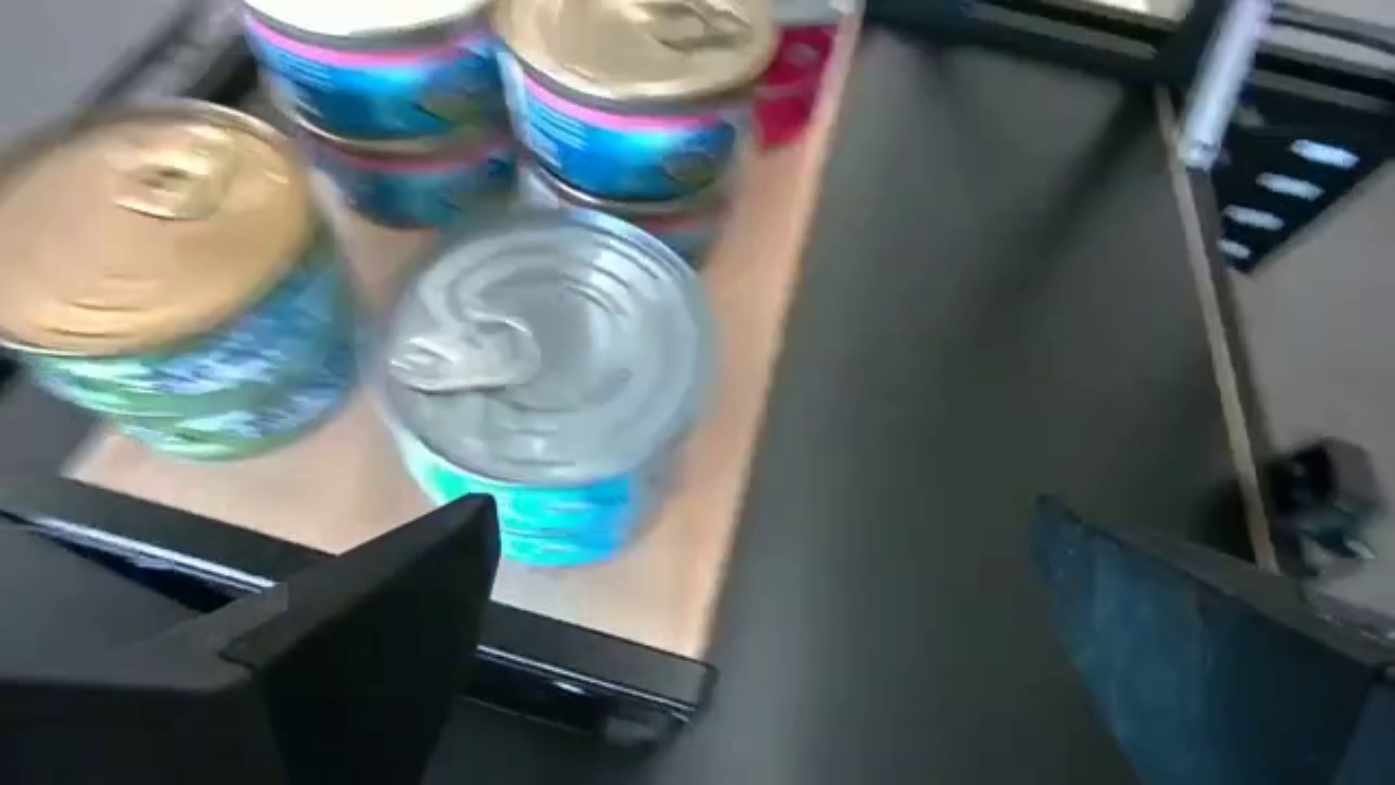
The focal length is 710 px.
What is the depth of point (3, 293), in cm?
16.8
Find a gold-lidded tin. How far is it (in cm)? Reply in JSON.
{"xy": [177, 304], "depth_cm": 17.5}
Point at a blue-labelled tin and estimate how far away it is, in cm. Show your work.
Position in the image: (428, 184)
Edge pixels: (330, 175), (513, 182)
Size in the image = sqrt((513 - 330)^2 + (182 - 175)^2) = 183 px
Physical size ≈ 6.6 cm
Depth = focal length * physical size / size in the image = 710 * 6.6 / 183 = 25.6 cm
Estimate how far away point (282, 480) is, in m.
0.221
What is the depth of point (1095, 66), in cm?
64.9
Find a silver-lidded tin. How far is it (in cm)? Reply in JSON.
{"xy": [685, 219], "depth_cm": 24.8}
